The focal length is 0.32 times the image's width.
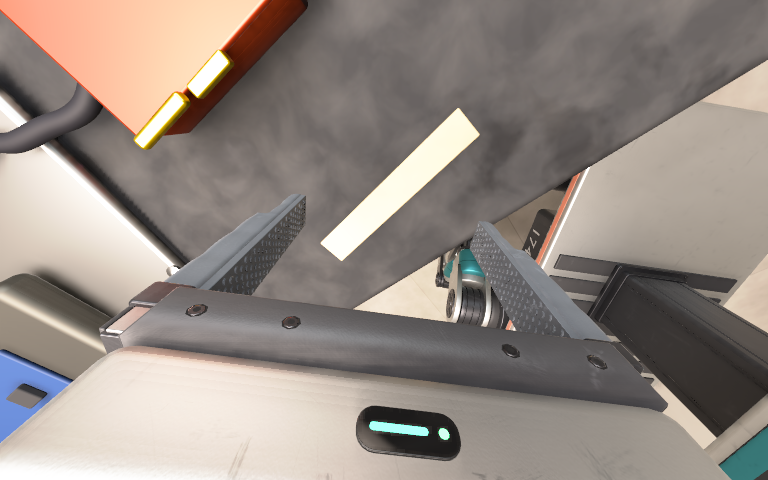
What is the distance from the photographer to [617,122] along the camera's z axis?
22.9 centimetres

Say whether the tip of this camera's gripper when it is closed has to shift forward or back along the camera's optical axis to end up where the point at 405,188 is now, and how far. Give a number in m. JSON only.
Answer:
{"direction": "forward", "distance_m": 0.047}

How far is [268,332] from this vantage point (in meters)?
0.07

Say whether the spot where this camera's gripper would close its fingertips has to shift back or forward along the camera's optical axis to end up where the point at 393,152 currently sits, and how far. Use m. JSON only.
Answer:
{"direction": "forward", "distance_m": 0.036}

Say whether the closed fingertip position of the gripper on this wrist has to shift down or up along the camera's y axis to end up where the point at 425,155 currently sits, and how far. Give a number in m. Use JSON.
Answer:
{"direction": "up", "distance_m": 0.062}

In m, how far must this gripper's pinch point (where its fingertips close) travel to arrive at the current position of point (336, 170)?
0.08

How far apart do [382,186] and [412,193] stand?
0.095ft

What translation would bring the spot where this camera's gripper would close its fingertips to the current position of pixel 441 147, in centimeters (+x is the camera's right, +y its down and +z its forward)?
(4.5, -6.8, 3.1)

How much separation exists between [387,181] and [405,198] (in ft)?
0.08

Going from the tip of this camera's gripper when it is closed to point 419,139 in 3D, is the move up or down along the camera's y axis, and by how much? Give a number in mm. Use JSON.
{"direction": "up", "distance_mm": 75}

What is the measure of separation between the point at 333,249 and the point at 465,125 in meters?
0.17

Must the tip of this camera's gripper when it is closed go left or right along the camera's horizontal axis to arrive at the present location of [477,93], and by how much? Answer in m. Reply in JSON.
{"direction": "right", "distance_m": 0.071}

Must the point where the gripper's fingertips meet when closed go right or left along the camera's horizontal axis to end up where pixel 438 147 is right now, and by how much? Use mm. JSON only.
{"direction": "right", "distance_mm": 43}

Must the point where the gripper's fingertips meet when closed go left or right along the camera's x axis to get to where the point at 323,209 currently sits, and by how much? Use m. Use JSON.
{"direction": "left", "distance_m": 0.065}

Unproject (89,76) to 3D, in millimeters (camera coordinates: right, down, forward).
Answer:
(-192, -107, 178)

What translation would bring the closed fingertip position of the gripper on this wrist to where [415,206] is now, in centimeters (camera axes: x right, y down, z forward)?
(2.5, -1.9, 5.7)

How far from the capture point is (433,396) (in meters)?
0.06

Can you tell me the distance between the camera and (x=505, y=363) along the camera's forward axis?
6.9 centimetres

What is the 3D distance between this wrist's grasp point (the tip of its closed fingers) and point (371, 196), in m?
0.06

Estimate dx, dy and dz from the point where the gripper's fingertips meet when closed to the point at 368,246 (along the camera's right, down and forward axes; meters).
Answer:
(-0.021, 0.020, 0.077)
